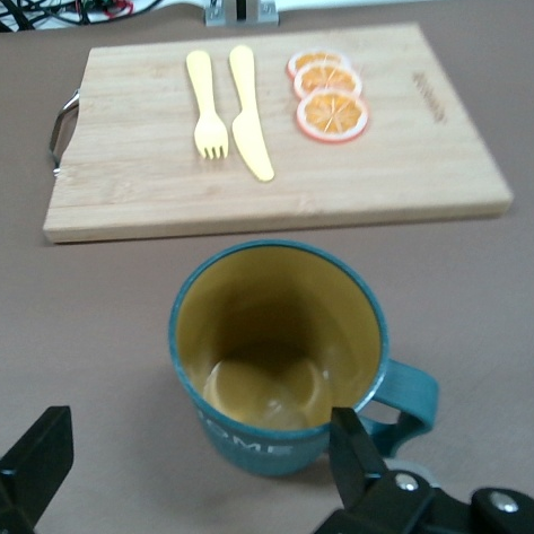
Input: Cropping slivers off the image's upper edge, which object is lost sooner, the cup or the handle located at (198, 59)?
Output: The handle
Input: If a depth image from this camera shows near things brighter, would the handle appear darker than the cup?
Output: Yes
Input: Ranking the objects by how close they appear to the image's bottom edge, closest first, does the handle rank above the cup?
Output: No
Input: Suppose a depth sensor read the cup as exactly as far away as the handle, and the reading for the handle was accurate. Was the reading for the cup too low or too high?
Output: Too high
